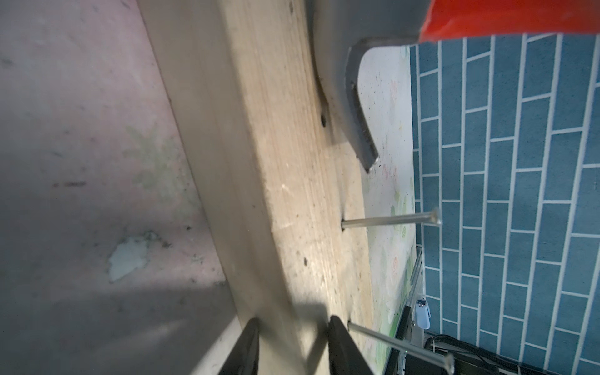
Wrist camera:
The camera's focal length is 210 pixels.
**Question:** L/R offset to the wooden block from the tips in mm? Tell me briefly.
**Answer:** From here, 5 millimetres left.

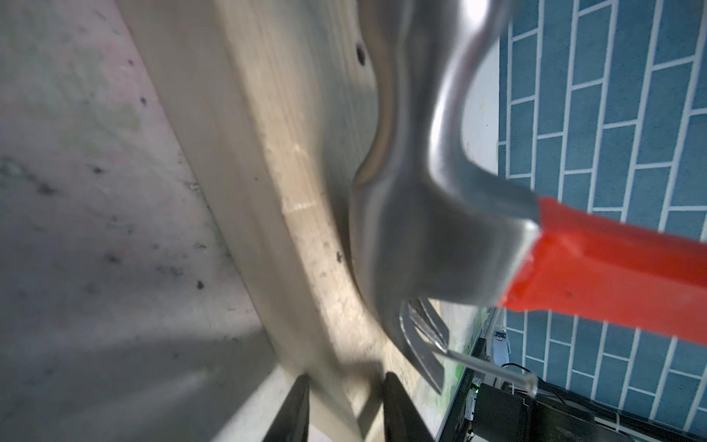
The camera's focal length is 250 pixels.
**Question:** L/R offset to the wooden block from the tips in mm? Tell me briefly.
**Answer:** From here, 17 millimetres left.

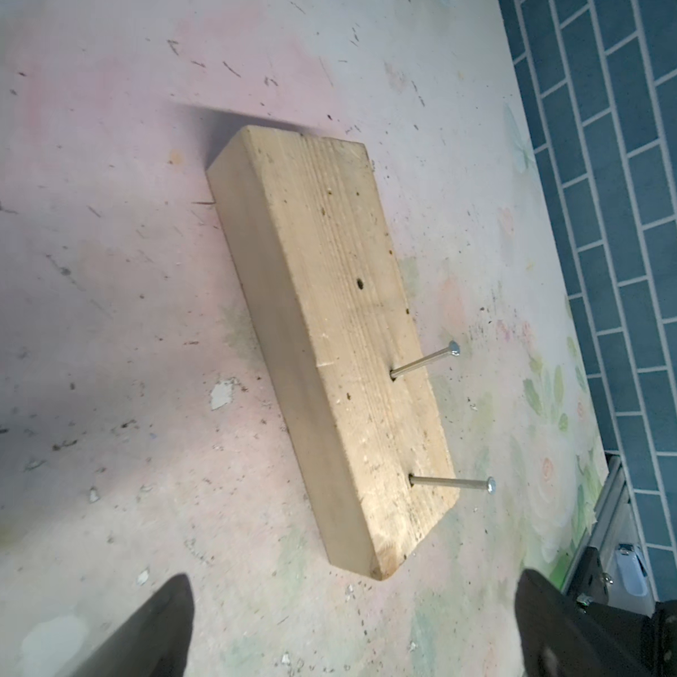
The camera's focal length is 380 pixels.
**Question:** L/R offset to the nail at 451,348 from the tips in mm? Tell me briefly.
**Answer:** From here, 60 millimetres right.

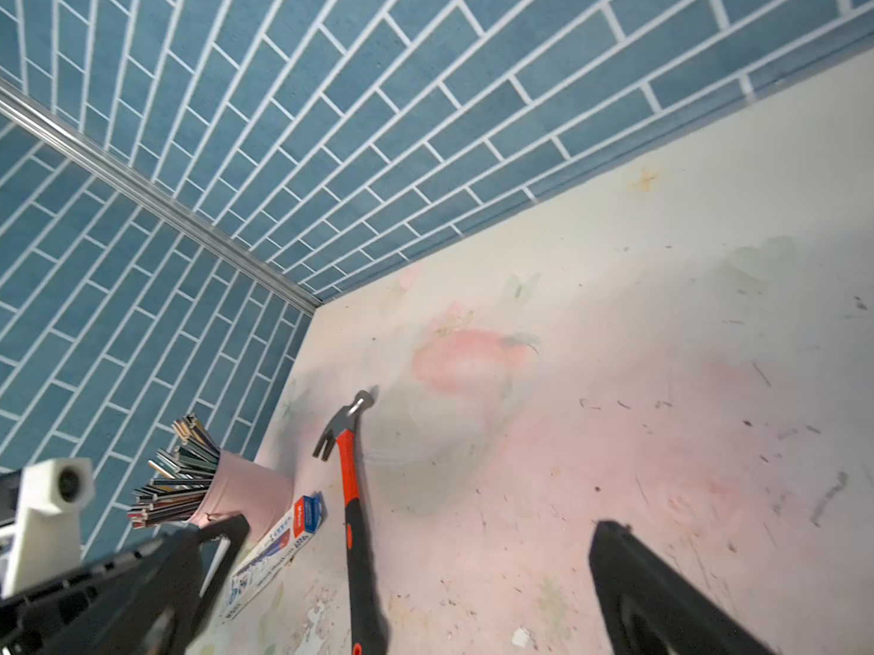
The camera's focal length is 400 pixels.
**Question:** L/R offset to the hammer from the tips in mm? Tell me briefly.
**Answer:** From here, 19 millimetres left.

